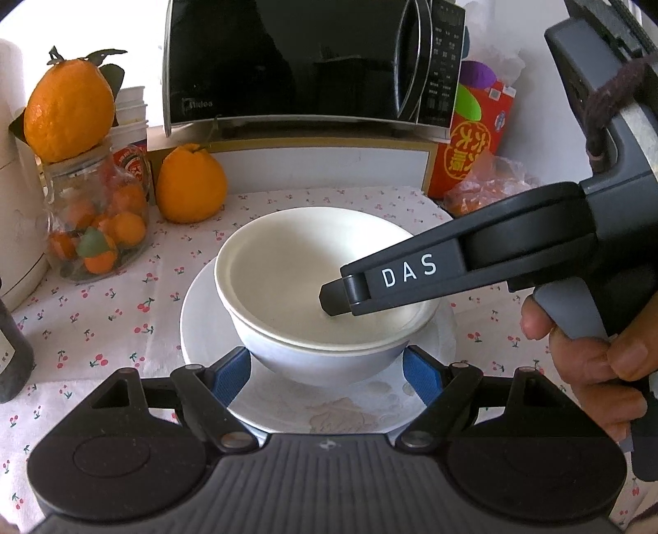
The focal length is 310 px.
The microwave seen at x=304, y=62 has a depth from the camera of 34.0 centimetres.
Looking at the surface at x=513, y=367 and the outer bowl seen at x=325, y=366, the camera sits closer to the outer bowl seen at x=325, y=366.
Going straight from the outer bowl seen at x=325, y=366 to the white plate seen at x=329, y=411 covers 5.5 centimetres.
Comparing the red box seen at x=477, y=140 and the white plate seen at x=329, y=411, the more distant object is the red box.
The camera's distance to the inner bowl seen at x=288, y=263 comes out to 18.3 centimetres.
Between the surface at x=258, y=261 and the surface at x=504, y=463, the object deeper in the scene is the surface at x=258, y=261.
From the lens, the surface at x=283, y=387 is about 16.7 centimetres away.
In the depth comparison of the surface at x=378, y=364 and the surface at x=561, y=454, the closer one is the surface at x=561, y=454.
